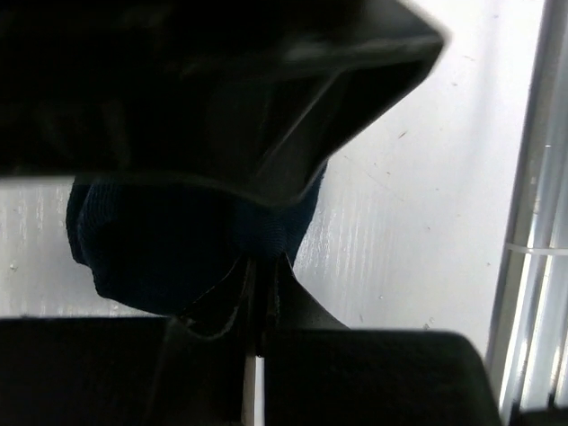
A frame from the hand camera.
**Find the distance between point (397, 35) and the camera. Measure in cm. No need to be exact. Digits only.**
6

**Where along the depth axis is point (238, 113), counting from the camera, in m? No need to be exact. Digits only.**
0.07

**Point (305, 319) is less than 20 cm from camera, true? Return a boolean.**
True

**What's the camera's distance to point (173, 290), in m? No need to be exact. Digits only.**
0.14

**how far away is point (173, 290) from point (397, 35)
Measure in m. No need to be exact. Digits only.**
0.12

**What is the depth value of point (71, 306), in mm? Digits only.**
141

